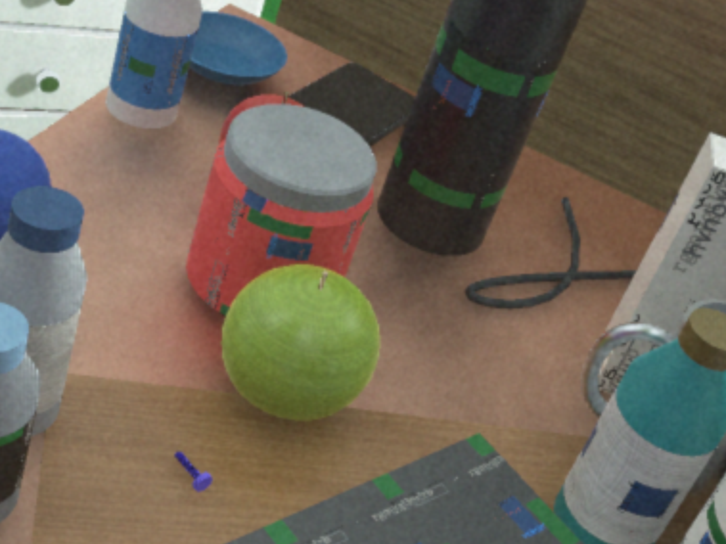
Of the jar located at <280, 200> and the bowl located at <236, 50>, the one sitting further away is the bowl.
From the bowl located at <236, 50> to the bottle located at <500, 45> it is 0.275 metres.
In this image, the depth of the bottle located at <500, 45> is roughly 0.734 metres.
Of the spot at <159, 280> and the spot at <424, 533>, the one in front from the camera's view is the spot at <424, 533>.
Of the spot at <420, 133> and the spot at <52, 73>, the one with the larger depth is the spot at <52, 73>.
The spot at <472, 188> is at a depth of 0.797 metres.
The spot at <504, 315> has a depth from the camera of 0.800 metres.
